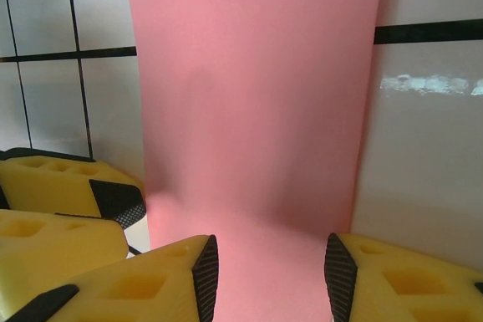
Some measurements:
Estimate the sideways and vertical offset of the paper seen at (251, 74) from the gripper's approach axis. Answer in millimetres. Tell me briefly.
Go 7 millimetres left and 42 millimetres up.
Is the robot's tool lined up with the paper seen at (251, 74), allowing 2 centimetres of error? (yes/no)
No
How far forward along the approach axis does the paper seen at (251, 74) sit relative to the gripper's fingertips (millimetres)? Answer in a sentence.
Depth-wise, along the approach, the paper seen at (251, 74) lies in front of the fingers by 30 millimetres.
